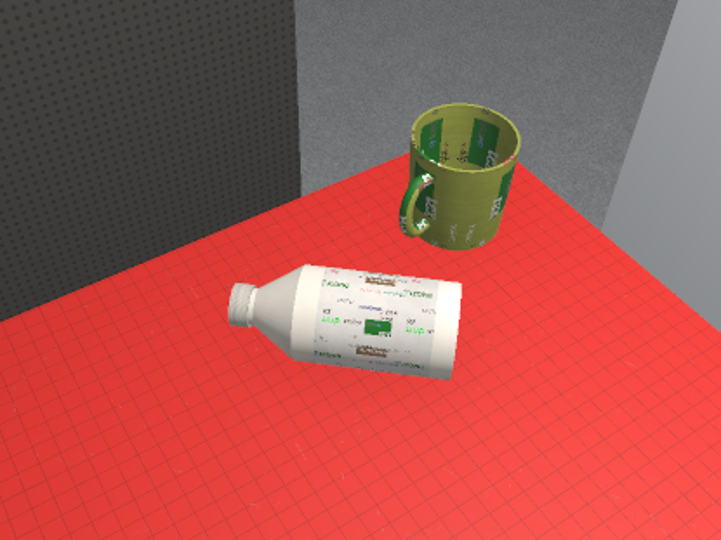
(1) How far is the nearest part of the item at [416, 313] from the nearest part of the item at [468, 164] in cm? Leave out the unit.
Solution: 6
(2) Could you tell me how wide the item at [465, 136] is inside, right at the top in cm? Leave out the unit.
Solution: 8
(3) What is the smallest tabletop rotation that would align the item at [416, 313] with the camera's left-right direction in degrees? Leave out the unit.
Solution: 8
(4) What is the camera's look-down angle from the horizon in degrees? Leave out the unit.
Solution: 48
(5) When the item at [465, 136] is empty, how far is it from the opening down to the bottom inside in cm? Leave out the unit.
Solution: 8
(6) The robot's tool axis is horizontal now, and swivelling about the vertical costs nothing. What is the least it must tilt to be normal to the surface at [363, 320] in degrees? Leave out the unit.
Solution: 51
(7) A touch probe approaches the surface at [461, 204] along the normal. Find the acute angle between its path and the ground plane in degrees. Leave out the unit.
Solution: 2
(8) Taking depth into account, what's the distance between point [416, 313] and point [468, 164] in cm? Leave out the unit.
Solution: 20
